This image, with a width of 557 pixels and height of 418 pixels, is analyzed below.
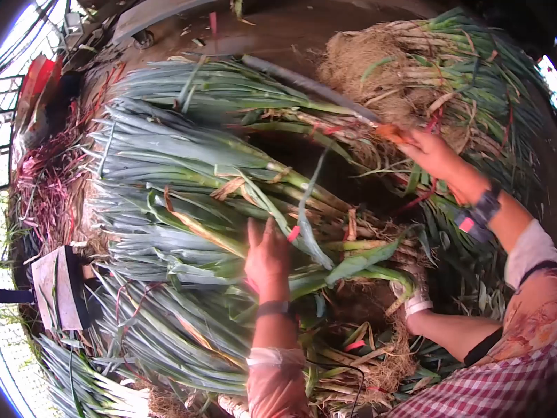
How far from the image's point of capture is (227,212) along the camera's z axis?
17.12 inches

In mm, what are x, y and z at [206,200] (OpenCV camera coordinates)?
(-145, -18, 419)

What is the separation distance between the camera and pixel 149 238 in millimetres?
448

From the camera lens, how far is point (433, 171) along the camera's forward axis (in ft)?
0.898

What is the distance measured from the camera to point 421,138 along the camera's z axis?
28.3cm

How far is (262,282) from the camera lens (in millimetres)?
371

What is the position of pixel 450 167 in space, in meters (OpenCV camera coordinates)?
(0.268, -0.069, 0.252)

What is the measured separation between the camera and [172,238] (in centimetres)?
43.8

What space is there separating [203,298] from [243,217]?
0.706 feet

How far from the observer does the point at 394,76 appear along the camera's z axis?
0.439 metres

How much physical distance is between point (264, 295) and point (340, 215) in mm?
212

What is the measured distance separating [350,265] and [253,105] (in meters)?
0.428

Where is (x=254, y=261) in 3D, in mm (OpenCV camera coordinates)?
(-44, 94, 378)

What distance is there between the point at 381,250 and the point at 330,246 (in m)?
0.102

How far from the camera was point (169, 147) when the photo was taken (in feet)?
1.377

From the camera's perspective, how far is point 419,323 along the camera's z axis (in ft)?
1.413

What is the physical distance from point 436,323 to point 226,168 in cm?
63.9

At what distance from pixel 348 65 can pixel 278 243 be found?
579 millimetres
